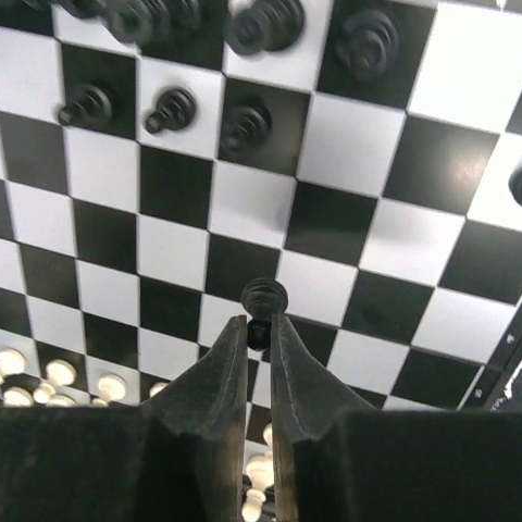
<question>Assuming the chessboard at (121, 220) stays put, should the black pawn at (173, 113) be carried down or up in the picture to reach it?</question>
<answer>down</answer>
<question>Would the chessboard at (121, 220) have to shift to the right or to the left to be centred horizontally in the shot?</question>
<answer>right</answer>
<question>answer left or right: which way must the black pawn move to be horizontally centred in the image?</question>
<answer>right</answer>
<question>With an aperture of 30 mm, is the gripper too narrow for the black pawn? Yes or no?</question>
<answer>no</answer>
